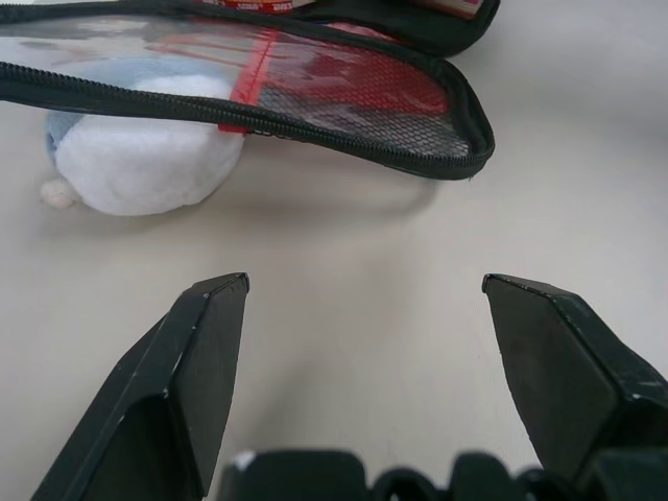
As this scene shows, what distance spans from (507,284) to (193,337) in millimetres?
67

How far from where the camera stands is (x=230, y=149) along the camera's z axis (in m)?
0.180

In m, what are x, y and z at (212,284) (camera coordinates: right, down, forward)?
(-0.026, 0.007, 0.087)

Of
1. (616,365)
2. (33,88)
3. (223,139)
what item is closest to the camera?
(616,365)

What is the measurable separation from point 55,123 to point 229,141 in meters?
0.066

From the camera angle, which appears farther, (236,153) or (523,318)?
(236,153)

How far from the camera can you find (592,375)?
6.3 cm

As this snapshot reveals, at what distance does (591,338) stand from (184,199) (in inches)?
6.39

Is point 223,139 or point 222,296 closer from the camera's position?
point 222,296

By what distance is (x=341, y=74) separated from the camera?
214 mm

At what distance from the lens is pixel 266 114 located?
0.149m

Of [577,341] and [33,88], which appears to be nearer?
[577,341]

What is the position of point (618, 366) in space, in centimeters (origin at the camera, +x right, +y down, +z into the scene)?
(4.3, 1.7, 6.1)

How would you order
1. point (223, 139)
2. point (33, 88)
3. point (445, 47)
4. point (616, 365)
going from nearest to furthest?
point (616, 365), point (33, 88), point (223, 139), point (445, 47)

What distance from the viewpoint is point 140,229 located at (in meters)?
0.190

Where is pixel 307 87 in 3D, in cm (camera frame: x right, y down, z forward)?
(-1.3, -8.0, 19.7)

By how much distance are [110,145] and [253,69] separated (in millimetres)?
76

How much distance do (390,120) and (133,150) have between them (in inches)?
4.45

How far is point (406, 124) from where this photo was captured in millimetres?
195

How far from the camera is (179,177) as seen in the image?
0.170 metres

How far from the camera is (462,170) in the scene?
166 mm

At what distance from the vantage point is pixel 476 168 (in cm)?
17.1

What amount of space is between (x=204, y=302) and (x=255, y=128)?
0.308 ft
